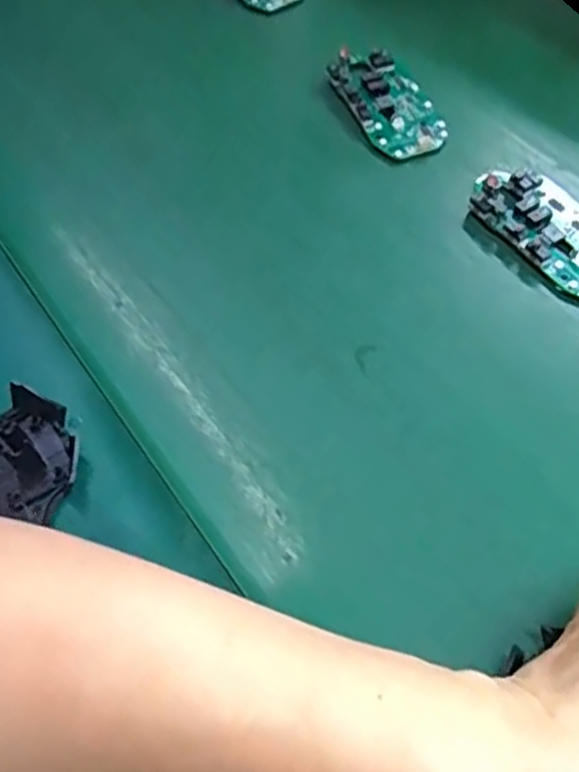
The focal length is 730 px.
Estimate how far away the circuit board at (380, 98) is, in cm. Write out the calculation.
Opposite edges: (344, 48), (417, 157)
Physical span: about 7.7 cm
Span in the image = sqrt((417 - 344)^2 + (157 - 48)^2) = 131 px
Distance from the camera = focal length * physical span / span in the image = 730 * 7.7 / 131 = 42.9 cm
